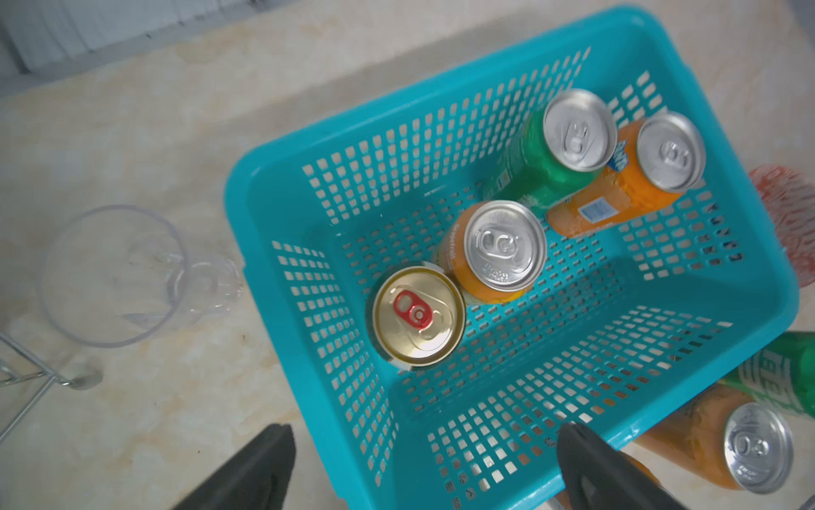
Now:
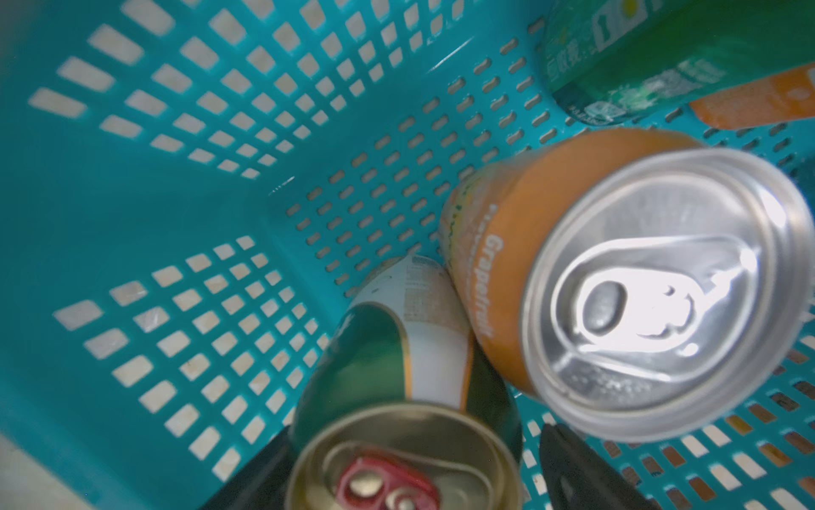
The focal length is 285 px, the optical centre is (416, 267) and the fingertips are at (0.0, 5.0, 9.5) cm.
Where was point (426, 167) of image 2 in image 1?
[423, 236]
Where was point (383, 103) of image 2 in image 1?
[405, 202]
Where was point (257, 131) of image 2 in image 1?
[352, 199]
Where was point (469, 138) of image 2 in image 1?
[447, 225]
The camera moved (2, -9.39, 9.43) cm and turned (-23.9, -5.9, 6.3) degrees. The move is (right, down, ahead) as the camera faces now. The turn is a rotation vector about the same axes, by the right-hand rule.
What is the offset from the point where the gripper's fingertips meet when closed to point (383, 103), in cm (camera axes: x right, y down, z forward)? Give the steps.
Same point in image 1: (405, 202)
Lens distortion: small
With the camera's turn undone = (405, 202) rotated by (23.9, 5.9, -6.3) degrees = (419, 55)
Shift in y = 55 - 103 = -48 px
Pixels from centre = 55 - 267 = -212 px
Depth = (focal length * move down - pixels from centre * move ahead) / shift = (285 * (-9.39) - (-212) * 9.43) / (-48) = (-2676.15 - (-1999.16)) / (-48) = -676.99 / (-48) = 14.1 cm
Right of the camera ~ -1.7 cm
Down from the camera ~ -7.6 cm
Offset = (right, down, depth) - fingertips = (-1.7, -7.6, 14.1) - (0.0, 5.0, 9.5) = (-1.7, -12.6, 4.6) cm
Between the fingers? no
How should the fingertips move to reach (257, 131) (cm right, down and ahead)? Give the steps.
Same point in image 1: (352, 199)
Lens distortion: small
With the camera's turn undone = (352, 199) rotated by (23.9, 5.9, -6.3) degrees = (357, 62)
Shift in x = 357 - 257 = 100 px
Pixels from centre = 357 - 416 = -59 px
Depth = (focal length * move right - pixels from centre * move ahead) / shift = (285 * 2 - (-59) * 9.43) / 100 = (570 - (-556.37)) / 100 = 1126.37 / 100 = 11.3 cm
Right of the camera ~ -6.3 cm
Down from the camera ~ -5.1 cm
Offset = (right, down, depth) - fingertips = (-6.3, -5.1, 11.3) - (0.0, 5.0, 9.5) = (-6.3, -10.1, 1.8) cm
Between the fingers? no
